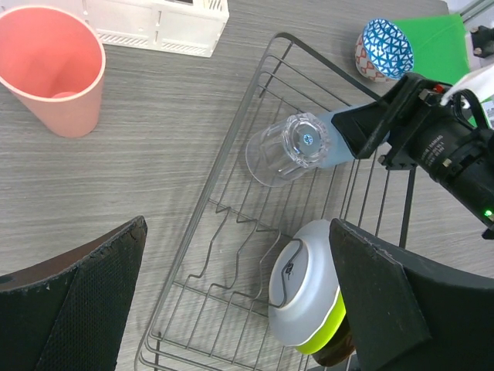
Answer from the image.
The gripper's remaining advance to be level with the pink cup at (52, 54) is 8 in.
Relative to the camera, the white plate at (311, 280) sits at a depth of 12 in.
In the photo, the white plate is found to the right of the gripper.
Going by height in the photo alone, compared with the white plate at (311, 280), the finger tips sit higher.
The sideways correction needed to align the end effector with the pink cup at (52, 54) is 8 in to the left.
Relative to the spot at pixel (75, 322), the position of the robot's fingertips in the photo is higher.
